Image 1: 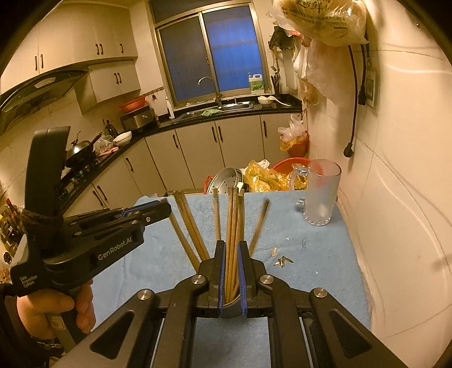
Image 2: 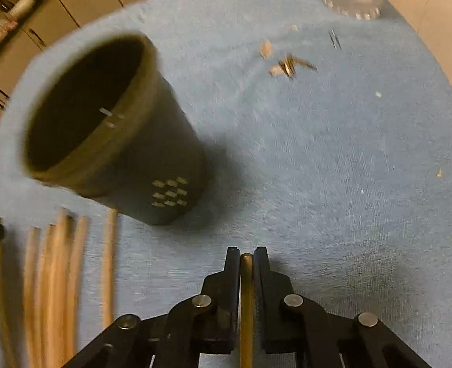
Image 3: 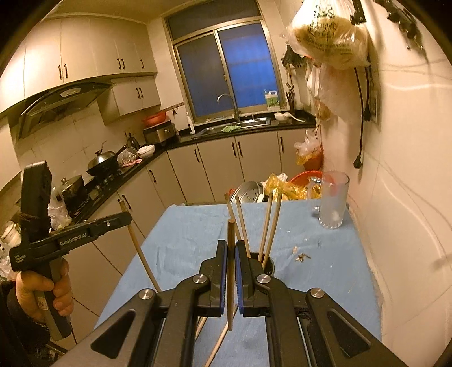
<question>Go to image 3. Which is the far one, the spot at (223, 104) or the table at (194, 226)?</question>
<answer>The spot at (223, 104).</answer>
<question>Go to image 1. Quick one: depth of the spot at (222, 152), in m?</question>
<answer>1.483 meters.</answer>
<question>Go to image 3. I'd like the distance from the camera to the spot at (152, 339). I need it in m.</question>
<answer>0.049 meters.</answer>
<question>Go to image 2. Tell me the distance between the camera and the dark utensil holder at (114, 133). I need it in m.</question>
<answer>0.079 meters.</answer>
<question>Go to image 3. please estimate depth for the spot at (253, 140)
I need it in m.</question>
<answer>1.405 meters.</answer>
